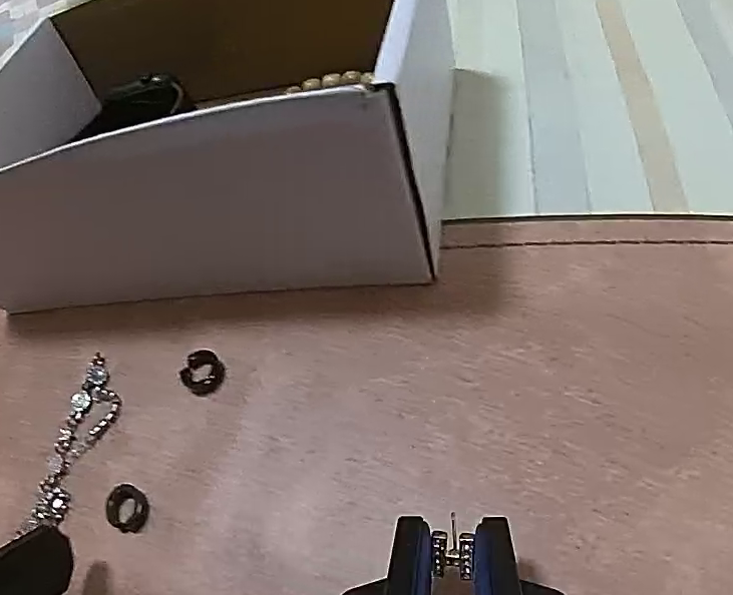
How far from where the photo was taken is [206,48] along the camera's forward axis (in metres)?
0.250

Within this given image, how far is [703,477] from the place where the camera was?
0.127 m

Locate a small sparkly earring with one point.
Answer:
(452, 550)

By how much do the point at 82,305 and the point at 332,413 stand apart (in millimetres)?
112

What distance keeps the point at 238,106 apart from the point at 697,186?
0.144 meters

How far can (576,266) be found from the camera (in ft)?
0.564

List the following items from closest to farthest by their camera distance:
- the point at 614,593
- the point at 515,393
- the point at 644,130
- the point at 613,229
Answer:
the point at 614,593 → the point at 515,393 → the point at 613,229 → the point at 644,130

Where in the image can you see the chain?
[80,428]

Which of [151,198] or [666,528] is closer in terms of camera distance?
[666,528]

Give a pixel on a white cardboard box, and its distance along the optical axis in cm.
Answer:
(216,197), 16.0 cm

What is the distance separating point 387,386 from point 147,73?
0.642 ft

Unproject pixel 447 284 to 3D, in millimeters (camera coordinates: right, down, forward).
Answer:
(23, -4, 179)

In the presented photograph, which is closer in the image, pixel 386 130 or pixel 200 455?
pixel 386 130

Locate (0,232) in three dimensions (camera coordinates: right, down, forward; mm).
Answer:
(-122, -25, 180)

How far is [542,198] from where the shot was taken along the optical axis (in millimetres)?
191

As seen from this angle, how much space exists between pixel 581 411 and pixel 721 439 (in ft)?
0.122

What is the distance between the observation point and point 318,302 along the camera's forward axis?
186 mm

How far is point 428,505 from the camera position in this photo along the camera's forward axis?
5.56 inches

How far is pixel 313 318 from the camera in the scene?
18.3cm

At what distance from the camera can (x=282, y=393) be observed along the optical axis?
0.170 meters
